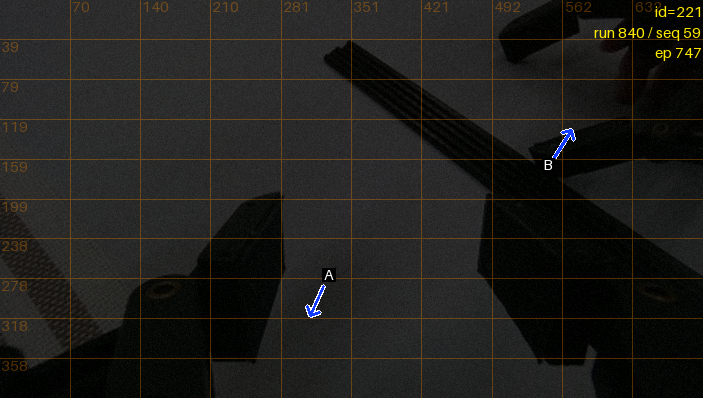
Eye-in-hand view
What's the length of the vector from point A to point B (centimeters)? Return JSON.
{"answer_cm": 17.5}
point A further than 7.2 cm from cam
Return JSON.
{"answer": true}
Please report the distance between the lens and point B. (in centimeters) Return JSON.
{"answer_cm": 20.2}
